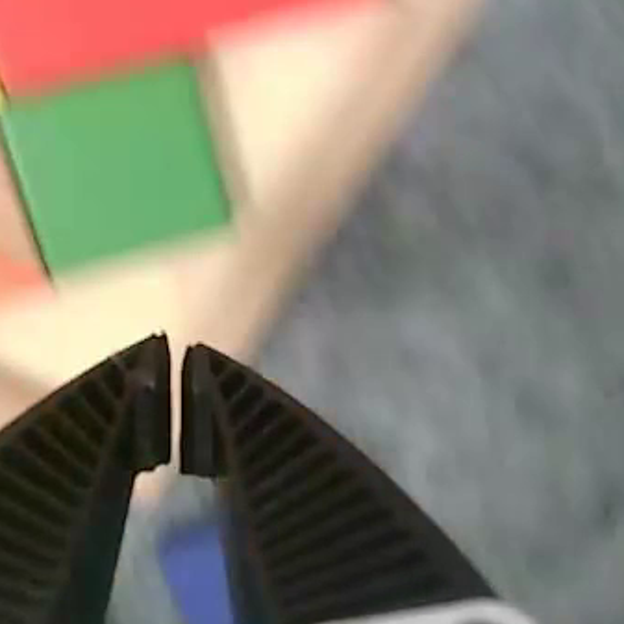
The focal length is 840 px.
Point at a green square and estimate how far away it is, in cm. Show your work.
Position in the image: (119, 162)
Endpoints: (19, 191), (214, 143)
Apparent span = √((214 - 19)² + (191 - 143)²) = 201 px
Real span ≈ 3.6 cm
Depth = focal length · real span / apparent span = 840 · 3.6 / 201 = 15.0 cm
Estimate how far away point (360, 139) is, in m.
0.154
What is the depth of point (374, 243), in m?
0.167
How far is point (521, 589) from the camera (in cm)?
18.7
